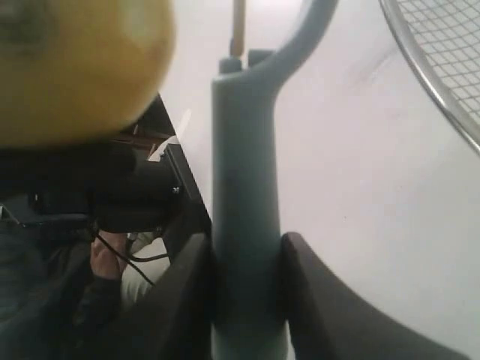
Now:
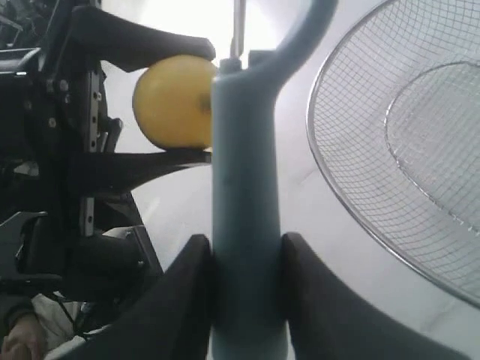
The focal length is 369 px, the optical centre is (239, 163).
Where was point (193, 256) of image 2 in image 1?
on the gripper
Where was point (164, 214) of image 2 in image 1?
[197, 129]
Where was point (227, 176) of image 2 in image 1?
moved
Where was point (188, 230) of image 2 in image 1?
hidden
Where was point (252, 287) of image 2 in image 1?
on the gripper
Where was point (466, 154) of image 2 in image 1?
out of view
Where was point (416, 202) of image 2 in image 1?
out of view
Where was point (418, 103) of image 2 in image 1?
out of view
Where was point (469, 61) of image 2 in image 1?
out of view
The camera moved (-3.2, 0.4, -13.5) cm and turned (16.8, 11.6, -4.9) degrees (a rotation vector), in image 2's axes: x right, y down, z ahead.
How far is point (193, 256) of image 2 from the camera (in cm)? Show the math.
Match in image 1: it moves with the camera, so can't triangulate
Estimated depth ~ 9.7 cm
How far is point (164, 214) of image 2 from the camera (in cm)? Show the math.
Match in image 1: (197, 129)
Lens distortion: small
With the camera's turn undone = (197, 129) rotated by (-16.8, -11.6, 4.9) degrees = (115, 232)
Shift in x = 115 - 164 = -49 px
Pixels from centre = 115 - 239 = -124 px
Depth = (focal length * move right - pixels from centre * move ahead) / shift = (369 * (-3.2) - (-124) * (-13.5)) / (-49) = (-1180.8 - 1674) / (-49) = -2854.8 / (-49) = 58.3 cm
